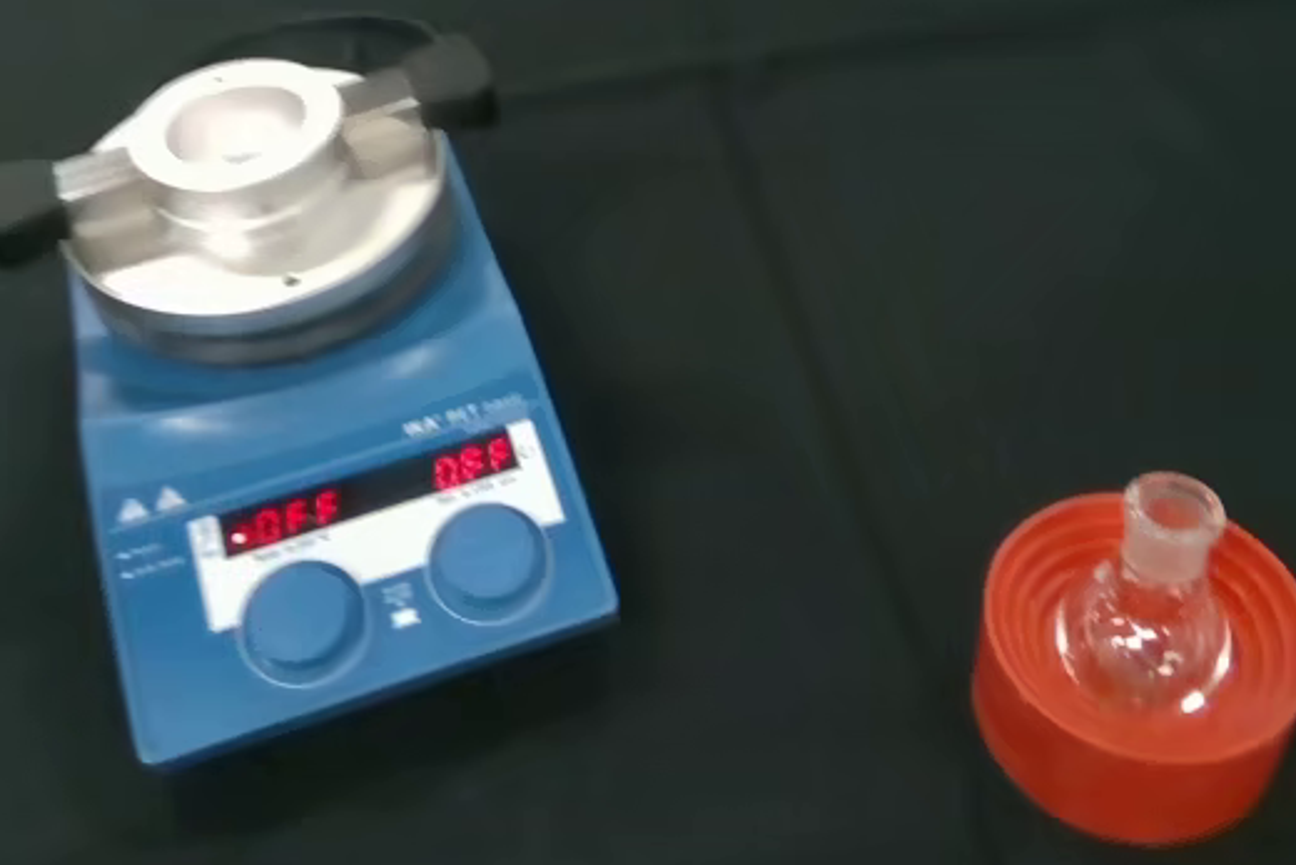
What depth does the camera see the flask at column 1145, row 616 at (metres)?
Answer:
0.442 m
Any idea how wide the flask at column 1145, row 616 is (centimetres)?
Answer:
4.0 cm
